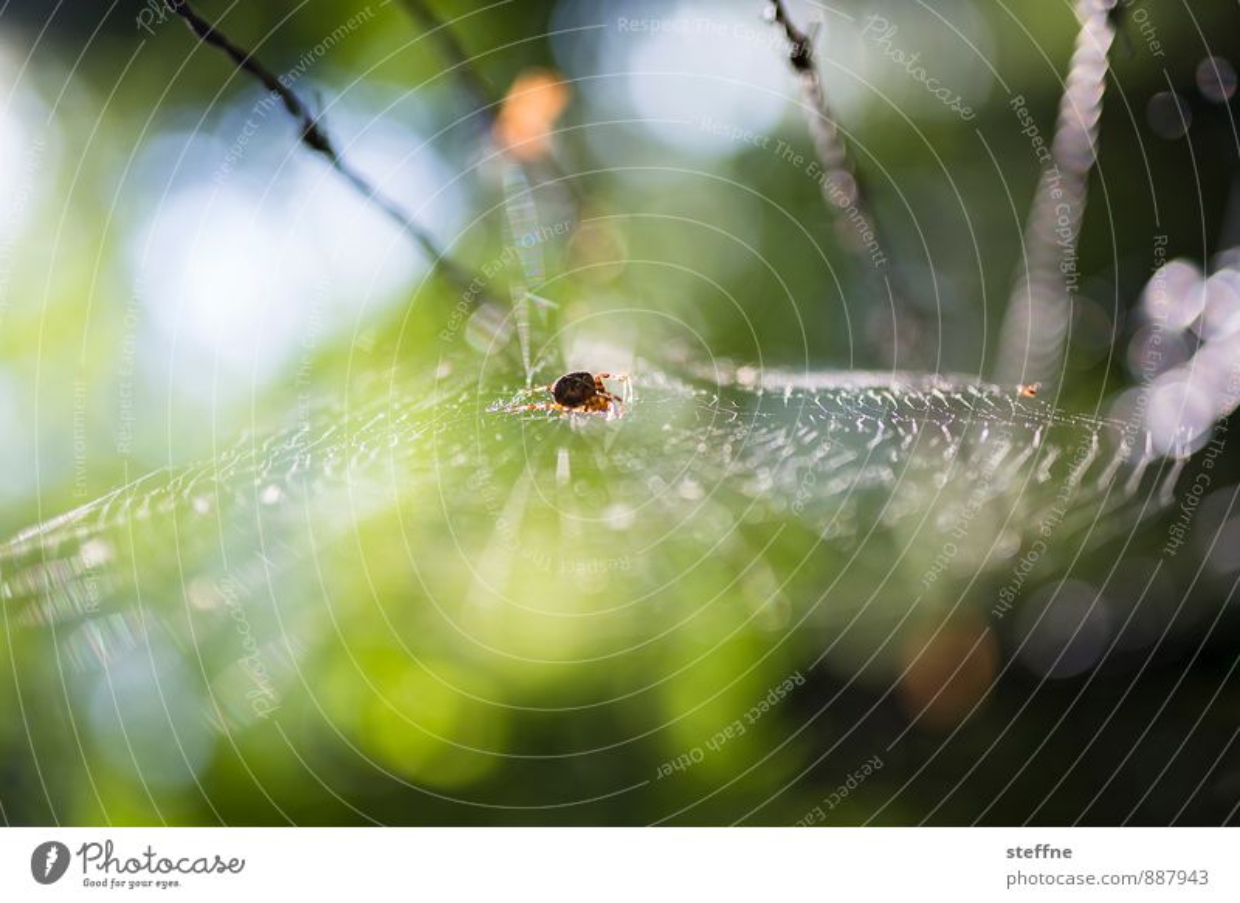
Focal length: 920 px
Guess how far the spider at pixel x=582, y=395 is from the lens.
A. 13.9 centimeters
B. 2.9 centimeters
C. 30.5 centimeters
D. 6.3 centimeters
A

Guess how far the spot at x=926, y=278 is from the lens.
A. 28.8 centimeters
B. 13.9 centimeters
B

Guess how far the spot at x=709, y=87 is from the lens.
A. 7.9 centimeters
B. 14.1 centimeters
B

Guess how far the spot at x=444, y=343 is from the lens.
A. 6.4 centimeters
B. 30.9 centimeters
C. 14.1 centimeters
C

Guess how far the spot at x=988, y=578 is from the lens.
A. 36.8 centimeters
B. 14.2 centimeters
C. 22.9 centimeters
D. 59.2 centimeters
B

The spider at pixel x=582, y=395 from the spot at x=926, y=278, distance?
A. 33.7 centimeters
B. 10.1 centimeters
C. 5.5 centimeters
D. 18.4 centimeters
C

